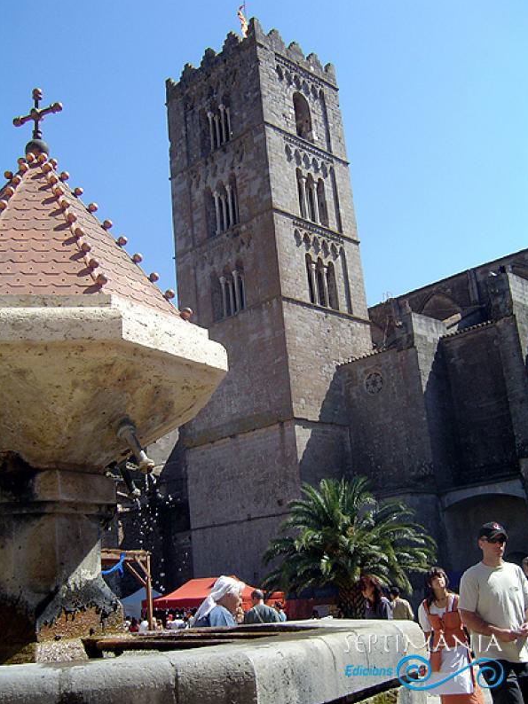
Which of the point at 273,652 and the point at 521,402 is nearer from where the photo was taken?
the point at 273,652

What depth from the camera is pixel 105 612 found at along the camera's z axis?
155 inches

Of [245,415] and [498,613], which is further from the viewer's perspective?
[245,415]

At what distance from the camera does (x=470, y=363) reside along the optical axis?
2451 centimetres

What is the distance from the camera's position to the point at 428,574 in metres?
5.09

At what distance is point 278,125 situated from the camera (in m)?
28.6

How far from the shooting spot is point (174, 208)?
30871 mm

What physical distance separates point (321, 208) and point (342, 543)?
611 inches

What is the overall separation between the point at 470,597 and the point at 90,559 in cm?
197

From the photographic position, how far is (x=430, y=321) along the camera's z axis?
25.3m

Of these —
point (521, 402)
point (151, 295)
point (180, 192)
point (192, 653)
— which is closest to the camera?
point (192, 653)

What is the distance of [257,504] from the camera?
2460 centimetres

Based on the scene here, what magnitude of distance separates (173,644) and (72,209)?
2389 millimetres

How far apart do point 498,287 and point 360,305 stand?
6953 millimetres

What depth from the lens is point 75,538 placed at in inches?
154

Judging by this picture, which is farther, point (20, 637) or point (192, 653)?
point (20, 637)

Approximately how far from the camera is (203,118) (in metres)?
30.9

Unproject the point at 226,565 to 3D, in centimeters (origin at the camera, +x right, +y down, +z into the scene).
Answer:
(-119, 680, 2495)

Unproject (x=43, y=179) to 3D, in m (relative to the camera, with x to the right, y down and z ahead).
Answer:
(-1.28, -1.00, 4.54)

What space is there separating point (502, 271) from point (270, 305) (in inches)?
295

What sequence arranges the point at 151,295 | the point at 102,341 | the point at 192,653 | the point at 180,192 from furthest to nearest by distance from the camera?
the point at 180,192, the point at 151,295, the point at 102,341, the point at 192,653

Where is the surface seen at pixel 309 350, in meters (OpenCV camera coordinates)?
(1.51, -0.04, 26.05)

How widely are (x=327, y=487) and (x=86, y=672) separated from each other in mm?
17209
